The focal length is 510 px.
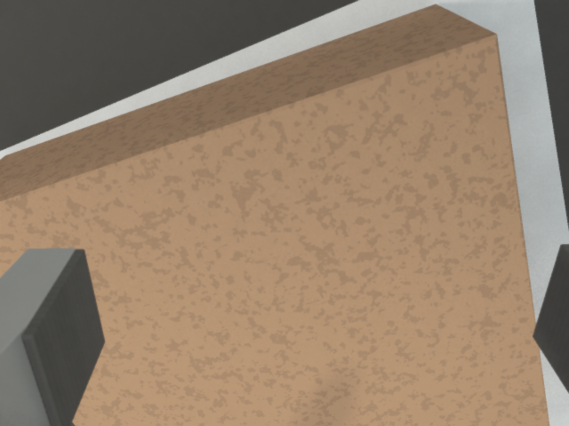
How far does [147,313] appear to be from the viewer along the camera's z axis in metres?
0.163

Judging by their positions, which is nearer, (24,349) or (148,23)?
(24,349)

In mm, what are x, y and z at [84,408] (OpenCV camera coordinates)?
(-71, 70, 184)

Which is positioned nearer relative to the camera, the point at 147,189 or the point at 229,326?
the point at 147,189

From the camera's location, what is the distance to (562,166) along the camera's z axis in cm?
20.1

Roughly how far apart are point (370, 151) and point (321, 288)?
0.047 m

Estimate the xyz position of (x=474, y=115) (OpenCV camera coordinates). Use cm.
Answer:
(4.9, -2.5, 13.2)

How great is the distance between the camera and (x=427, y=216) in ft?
0.479

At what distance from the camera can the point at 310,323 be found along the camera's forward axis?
0.165 meters

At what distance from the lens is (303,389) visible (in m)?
0.180

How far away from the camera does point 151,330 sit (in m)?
0.166

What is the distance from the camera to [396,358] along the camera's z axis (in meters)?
0.173

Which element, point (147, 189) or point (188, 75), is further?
point (188, 75)

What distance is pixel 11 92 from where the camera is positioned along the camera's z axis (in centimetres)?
18.5

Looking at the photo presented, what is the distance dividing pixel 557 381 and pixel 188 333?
0.649 feet

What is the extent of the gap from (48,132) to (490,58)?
15.4cm

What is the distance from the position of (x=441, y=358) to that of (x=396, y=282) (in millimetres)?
37
